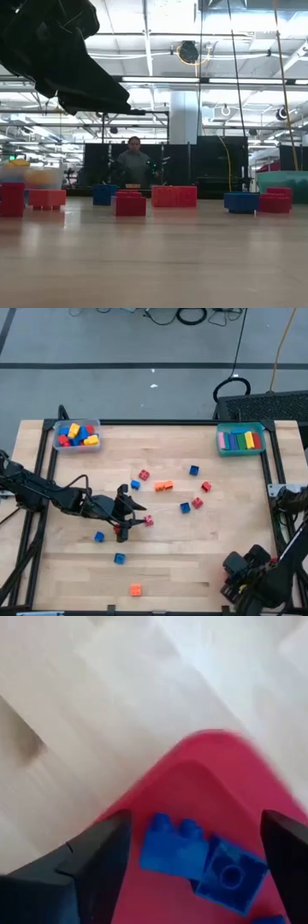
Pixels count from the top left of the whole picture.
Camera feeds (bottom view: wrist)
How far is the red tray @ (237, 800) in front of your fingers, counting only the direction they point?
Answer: approximately 5.7 cm
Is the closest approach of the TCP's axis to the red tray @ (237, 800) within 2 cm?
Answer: no
